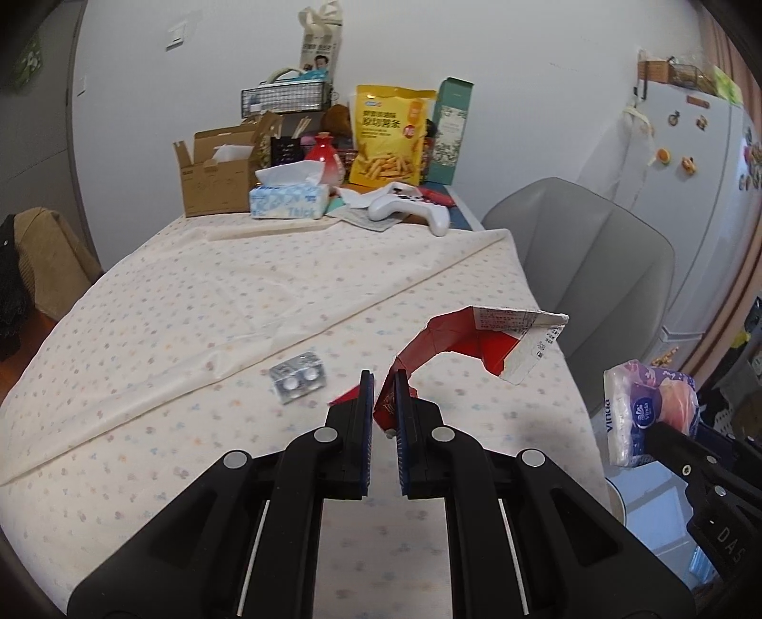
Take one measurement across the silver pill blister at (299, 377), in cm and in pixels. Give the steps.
Actual span ≈ 3.2 cm
Edges: (290, 358), (307, 394)
Span in pixels = √((307 - 290)² + (394 - 358)²) = 40 px
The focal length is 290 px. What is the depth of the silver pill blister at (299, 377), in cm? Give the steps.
Depth = focal length × actual span / span in pixels = 290 × 3.2 / 40 = 23.2 cm
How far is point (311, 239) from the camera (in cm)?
45.6
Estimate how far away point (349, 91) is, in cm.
75.3
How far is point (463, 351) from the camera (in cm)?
12.8
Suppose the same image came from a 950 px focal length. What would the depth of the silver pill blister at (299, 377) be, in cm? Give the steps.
Depth = focal length × actual span / span in pixels = 950 × 3.2 / 40 = 76.0 cm
